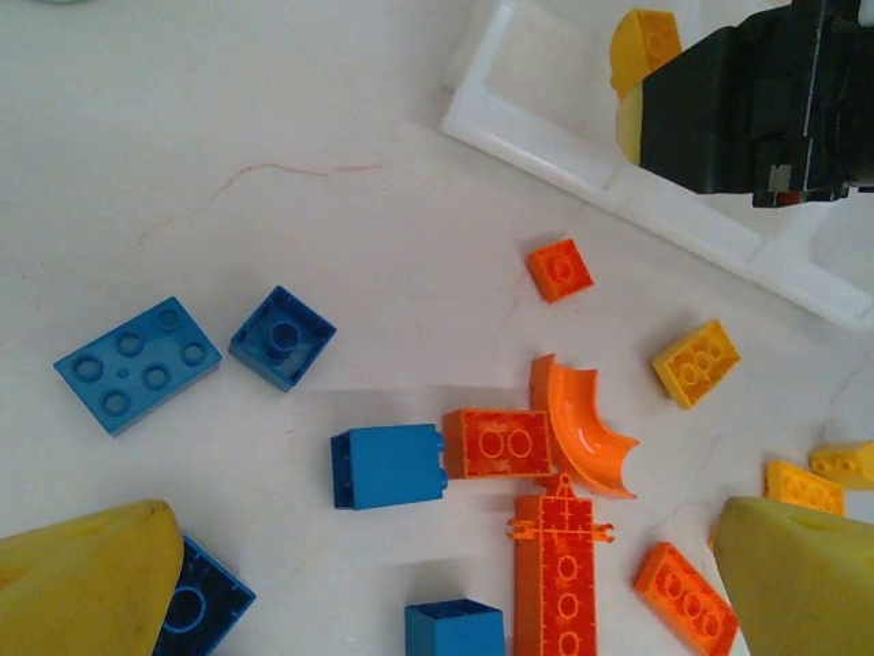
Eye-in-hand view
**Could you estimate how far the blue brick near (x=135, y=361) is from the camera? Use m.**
Roughly 0.20 metres from the viewpoint.

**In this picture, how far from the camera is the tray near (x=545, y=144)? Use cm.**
About 31 centimetres.

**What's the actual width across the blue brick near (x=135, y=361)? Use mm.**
I'd estimate 32 millimetres.

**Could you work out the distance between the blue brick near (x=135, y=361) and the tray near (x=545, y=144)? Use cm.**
roughly 24 centimetres

